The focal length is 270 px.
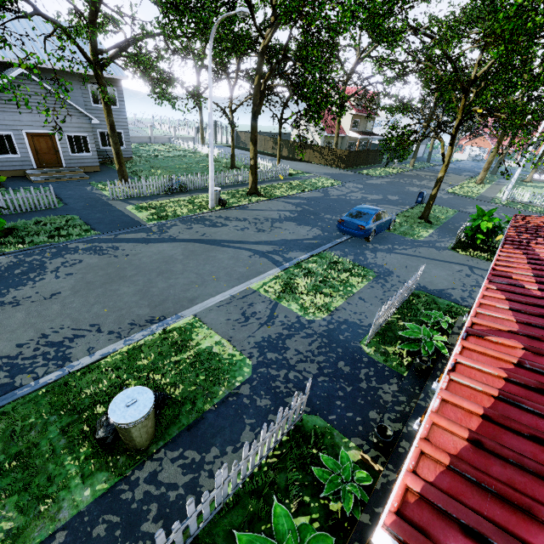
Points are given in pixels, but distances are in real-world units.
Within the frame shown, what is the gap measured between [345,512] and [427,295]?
7.80 m

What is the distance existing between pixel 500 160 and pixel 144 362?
190 ft

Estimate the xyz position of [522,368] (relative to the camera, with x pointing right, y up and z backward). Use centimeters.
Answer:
(190, -73, -206)

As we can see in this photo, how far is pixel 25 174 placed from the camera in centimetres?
1742

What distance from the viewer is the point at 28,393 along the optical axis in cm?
541

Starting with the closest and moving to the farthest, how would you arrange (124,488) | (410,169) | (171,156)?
(124,488) < (171,156) < (410,169)

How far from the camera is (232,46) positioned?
16906 millimetres

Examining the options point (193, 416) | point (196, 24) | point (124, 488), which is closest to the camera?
point (124, 488)

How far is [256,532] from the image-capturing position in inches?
151

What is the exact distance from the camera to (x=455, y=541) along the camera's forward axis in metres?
1.18

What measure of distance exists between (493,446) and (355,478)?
3.44 meters

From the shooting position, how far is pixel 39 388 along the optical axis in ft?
18.1

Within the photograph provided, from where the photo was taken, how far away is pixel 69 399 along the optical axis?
211 inches

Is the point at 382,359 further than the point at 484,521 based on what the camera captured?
Yes

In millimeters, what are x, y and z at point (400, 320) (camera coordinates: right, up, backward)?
(3969, -1506, -8383)

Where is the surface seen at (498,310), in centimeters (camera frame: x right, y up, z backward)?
(234, -40, -281)

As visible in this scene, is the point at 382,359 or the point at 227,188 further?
the point at 227,188

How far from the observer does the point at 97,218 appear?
13180 millimetres

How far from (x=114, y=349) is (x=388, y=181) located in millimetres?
31139

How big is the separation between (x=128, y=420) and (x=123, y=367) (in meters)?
2.33

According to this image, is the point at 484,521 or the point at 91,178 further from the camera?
the point at 91,178

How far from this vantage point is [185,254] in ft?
36.1

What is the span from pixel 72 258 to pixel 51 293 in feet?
7.39
